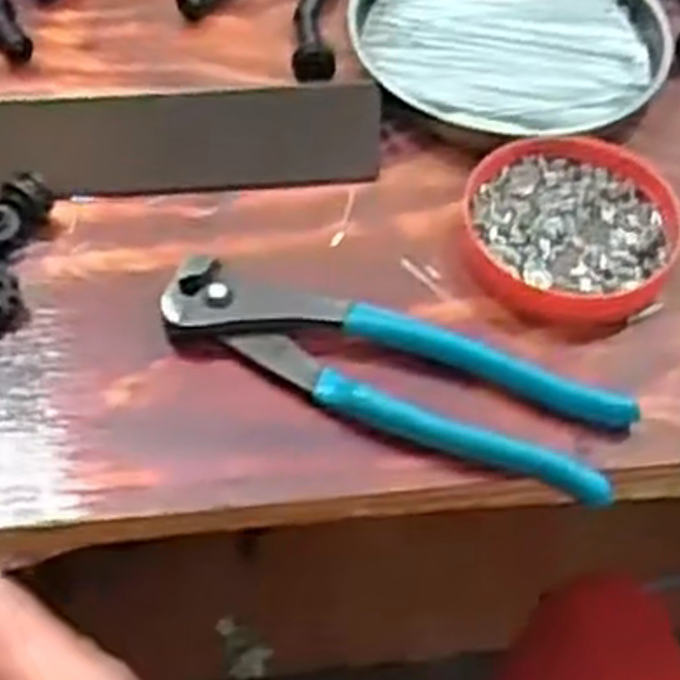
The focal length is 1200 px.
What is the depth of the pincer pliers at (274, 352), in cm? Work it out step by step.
Edge pixels: (174, 277), (627, 429)
Actual size across the view ≈ 16.4 cm
Size in pixels = √((627 − 174)² + (429 − 277)²) = 478 px
Distance = focal length × actual size ÷ size in pixels = 1200 × 16.4 ÷ 478 = 41.2 cm
